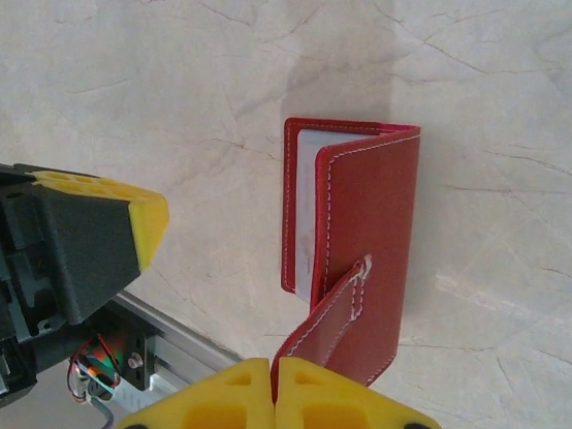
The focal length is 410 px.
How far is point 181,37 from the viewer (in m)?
0.254

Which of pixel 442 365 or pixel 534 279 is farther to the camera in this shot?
pixel 442 365

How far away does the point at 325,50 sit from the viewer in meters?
0.207

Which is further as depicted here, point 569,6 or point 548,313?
point 548,313

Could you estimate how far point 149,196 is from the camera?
0.195 m

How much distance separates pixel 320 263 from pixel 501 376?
130 mm

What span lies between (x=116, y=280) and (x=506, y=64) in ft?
0.617

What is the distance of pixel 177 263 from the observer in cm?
30.4

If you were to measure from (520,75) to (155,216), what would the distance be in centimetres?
16.7

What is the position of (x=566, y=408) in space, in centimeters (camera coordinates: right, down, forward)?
(12.6, 8.7, 18.4)

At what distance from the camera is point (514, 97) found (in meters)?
0.169

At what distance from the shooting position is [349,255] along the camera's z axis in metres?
0.141

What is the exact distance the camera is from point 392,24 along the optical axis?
18.7cm

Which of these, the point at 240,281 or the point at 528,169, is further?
the point at 240,281

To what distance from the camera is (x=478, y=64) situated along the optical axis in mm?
173

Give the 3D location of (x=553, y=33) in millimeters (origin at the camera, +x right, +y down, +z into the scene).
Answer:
(101, -68, 158)

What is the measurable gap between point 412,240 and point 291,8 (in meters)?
0.133
